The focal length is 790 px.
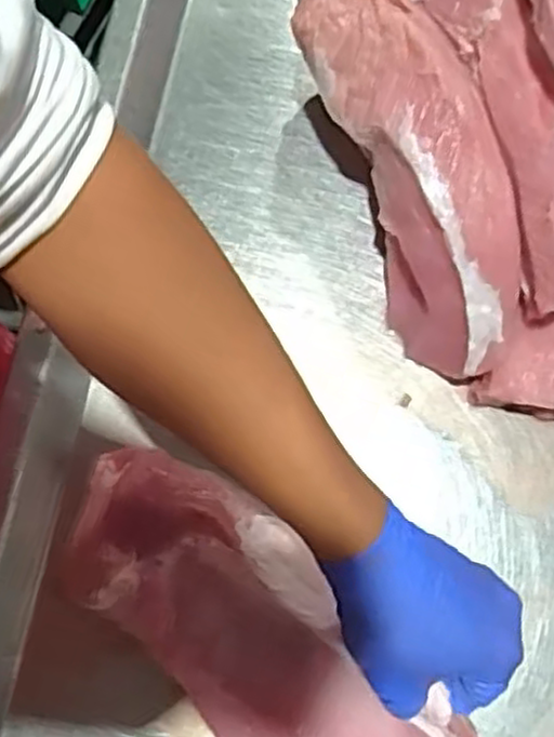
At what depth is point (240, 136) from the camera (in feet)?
1.906

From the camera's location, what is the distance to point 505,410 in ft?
1.762

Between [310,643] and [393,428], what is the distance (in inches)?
6.05

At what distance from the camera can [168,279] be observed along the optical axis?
0.322m

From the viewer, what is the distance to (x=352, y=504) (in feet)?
1.177

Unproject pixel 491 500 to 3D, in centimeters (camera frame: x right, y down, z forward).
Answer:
(14.3, 8.8, 52.3)

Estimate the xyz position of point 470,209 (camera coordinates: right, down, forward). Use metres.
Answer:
(0.116, -0.095, 0.471)

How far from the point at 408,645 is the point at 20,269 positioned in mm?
244

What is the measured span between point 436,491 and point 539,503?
0.069 meters

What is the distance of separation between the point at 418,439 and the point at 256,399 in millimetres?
220

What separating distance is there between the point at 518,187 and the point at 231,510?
0.867ft

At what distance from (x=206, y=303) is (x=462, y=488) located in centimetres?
27.0

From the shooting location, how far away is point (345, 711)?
44.8cm

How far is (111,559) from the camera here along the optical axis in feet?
1.504

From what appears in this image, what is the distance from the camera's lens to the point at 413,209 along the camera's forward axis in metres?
0.485

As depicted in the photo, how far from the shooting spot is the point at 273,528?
1.532ft

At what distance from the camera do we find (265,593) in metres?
0.459

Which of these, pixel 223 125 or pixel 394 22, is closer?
pixel 394 22

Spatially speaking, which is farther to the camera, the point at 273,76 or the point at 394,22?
the point at 273,76

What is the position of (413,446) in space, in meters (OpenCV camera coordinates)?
(0.092, 0.053, 0.528)
